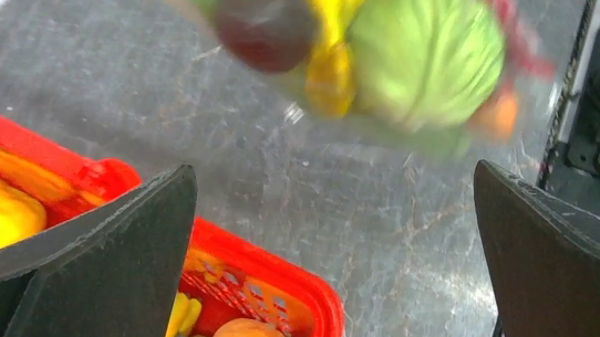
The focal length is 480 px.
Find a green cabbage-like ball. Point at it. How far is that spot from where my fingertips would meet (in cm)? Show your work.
Where the fingertips would meet: pixel (333, 174), depth ≈ 14.9 cm
Green cabbage-like ball: pixel (424, 30), depth ≈ 28.3 cm
Ahead = object depth - fingertip depth = 28.3 - 14.9 = 13.4 cm
Right of the fingertips ≈ 5.2 cm
Down from the fingertips ≈ -6.8 cm
Distance = √(ahead² + right² + down²) = √(13.4² + 5.2² + (-6.8)²) = 15.9 cm
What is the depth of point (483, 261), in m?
0.451
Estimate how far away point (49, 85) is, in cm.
56.9
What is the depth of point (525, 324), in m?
0.108
